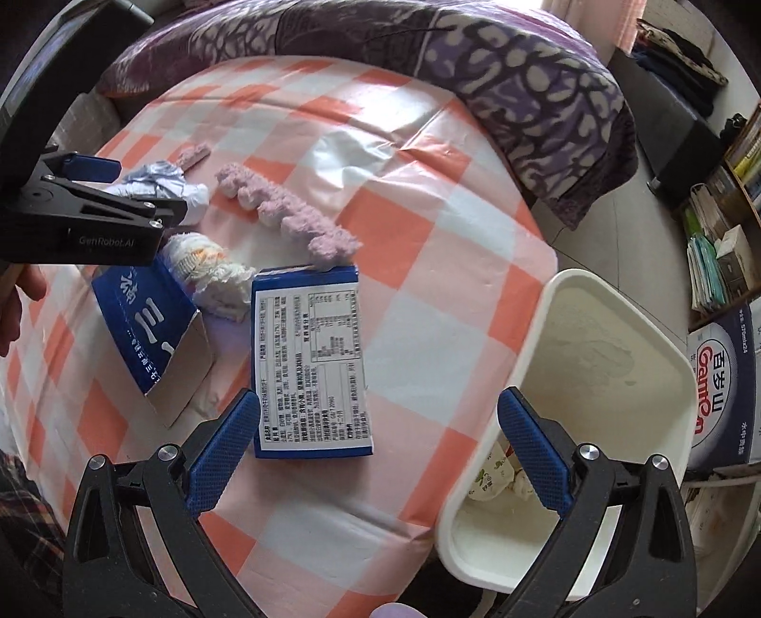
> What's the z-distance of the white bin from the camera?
~28.1 centimeters
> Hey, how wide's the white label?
~5.0 centimeters
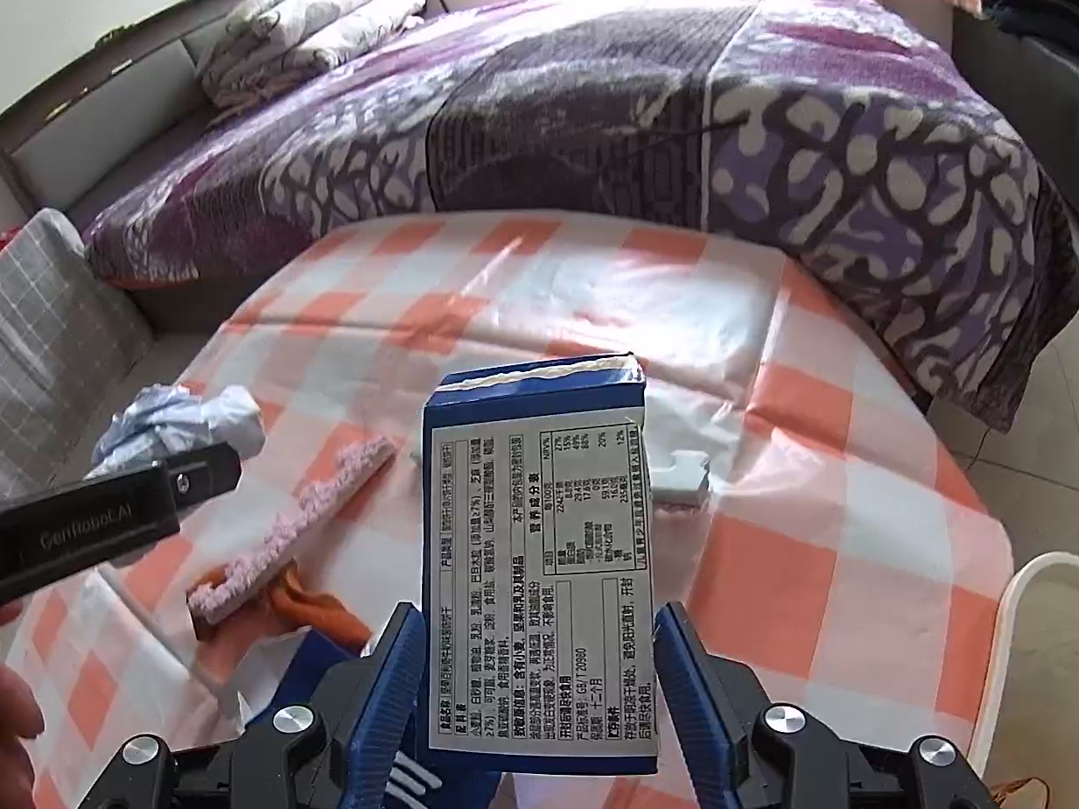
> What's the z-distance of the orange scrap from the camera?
~22.9 centimeters
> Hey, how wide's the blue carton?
~5.1 centimeters
